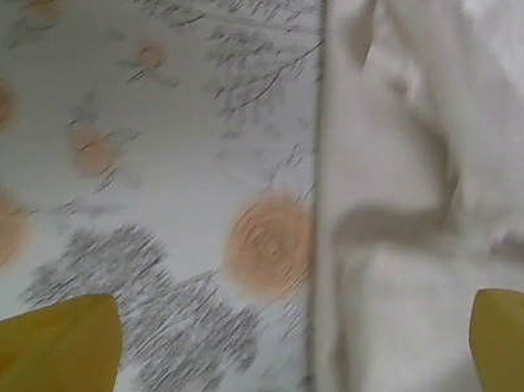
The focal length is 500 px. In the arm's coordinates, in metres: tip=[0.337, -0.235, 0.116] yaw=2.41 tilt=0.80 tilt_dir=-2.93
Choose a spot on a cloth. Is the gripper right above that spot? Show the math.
Cloth: at (477, 8)
Going straight down, the gripper lands at: (153, 270)
Error right in the picture ~ 0.157 m
Error up in the picture ~ 0.123 m
Picture right, in the arm's axes = (cos(yaw), sin(yaw)) = (cos(2.41), sin(2.41)) = (-0.744, 0.668)
Picture up, in the arm's axes = (-sin(yaw), cos(yaw)) = (-0.668, -0.744)
Move = error right * picture right + error up * picture up = 0.157 * (-0.744, 0.668) + 0.123 * (-0.668, -0.744) = (-0.199, 0.013) m
New position = tip + move = (0.337, -0.235) + (-0.199, 0.013) = (0.138, -0.222) m
Length of the move = sqrt((-0.199)**2 + 0.013**2) = 0.199 m
Lined up (within 0.02 m)? 0.199 >= 0.02, so no
